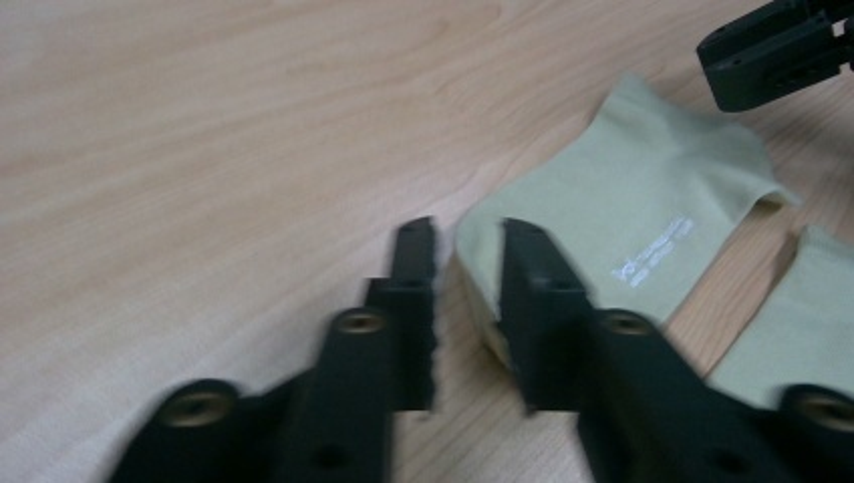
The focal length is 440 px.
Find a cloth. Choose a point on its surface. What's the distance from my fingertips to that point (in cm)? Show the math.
Where the fingertips would meet: at (464, 270), depth ≈ 11.4 cm
Cloth: at (641, 196), depth ≈ 19.2 cm
Forward = object depth − fingertip depth = 19.2 − 11.4 = 7.8 cm
Right of the fingertips ≈ 8.5 cm
Down from the fingertips ≈ -2.8 cm
Total distance = √(forward² + right² + down²) = √(7.8² + 8.5² + (-2.8)²) = 11.9 cm
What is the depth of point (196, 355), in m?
0.13
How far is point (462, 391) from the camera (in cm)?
13.3
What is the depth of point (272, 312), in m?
0.14
